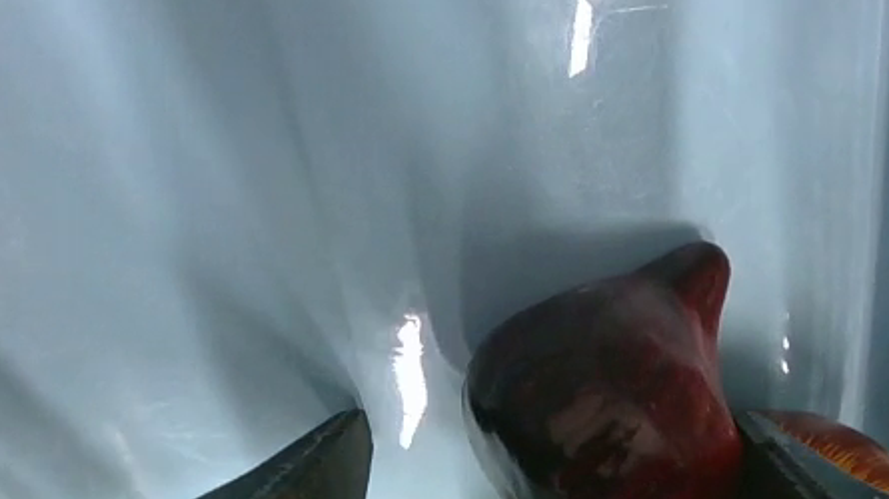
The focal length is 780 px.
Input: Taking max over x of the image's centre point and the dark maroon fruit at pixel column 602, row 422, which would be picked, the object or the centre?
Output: The object.
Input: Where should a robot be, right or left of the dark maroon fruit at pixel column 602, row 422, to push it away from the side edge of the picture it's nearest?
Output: Right.
